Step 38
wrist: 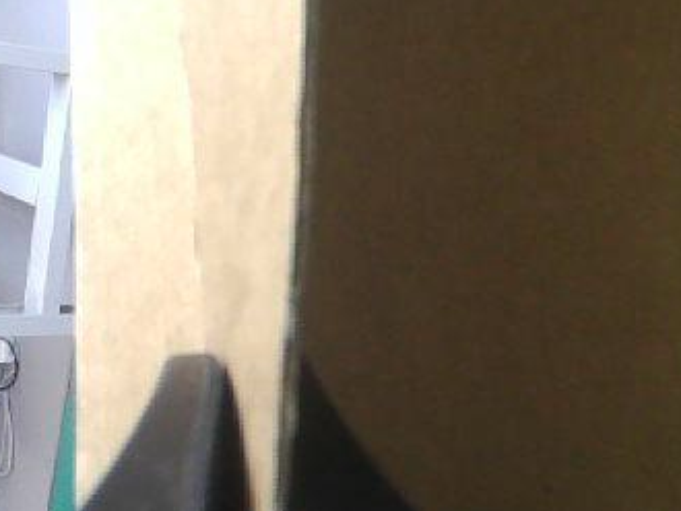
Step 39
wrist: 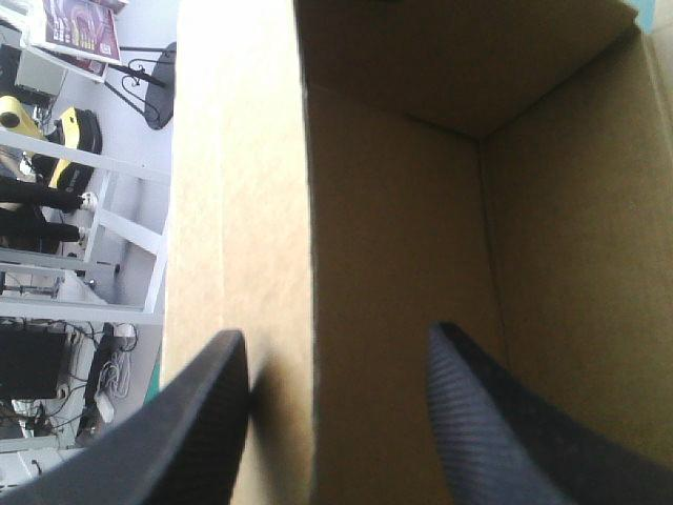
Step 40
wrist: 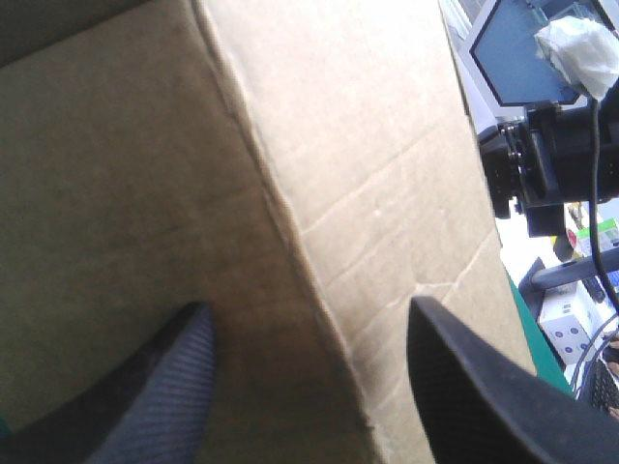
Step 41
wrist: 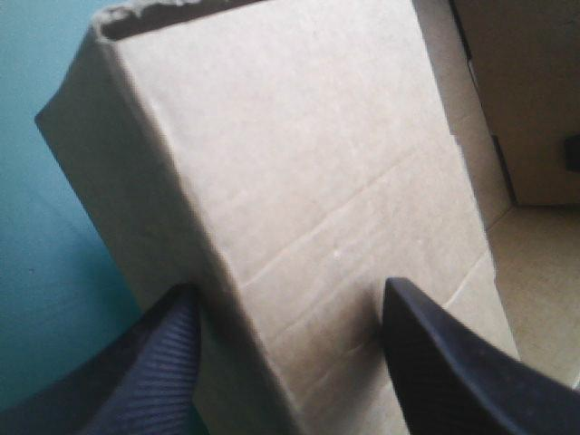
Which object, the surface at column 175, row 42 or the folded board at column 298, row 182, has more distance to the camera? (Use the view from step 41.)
the folded board at column 298, row 182
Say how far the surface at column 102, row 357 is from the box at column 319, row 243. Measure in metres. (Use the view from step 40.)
0.07 metres
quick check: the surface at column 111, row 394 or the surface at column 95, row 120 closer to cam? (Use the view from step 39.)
the surface at column 111, row 394
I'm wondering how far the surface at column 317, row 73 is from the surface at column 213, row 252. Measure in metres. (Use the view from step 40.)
0.06 metres
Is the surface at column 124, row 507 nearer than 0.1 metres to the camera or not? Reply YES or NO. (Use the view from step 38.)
YES
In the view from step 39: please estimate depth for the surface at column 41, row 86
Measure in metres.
4.14 metres
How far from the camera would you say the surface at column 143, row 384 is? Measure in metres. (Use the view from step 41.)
0.08 metres
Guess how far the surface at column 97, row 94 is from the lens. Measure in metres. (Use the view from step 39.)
3.69 metres
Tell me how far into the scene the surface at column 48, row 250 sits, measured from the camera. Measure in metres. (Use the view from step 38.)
2.01 metres
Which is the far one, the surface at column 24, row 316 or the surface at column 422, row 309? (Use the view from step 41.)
the surface at column 24, row 316
